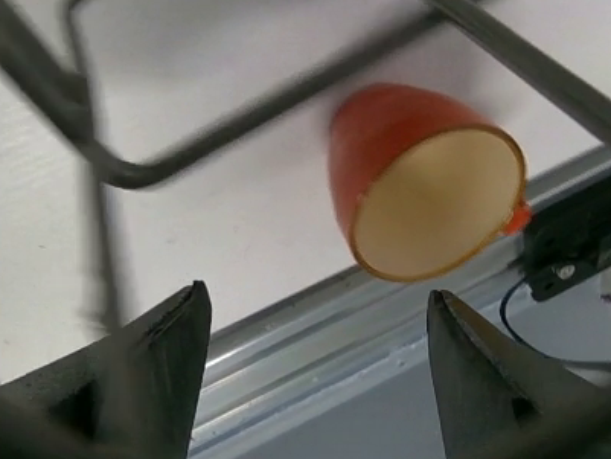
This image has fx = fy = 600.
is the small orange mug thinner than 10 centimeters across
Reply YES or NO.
YES

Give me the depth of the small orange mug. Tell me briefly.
About 18.5 centimeters.

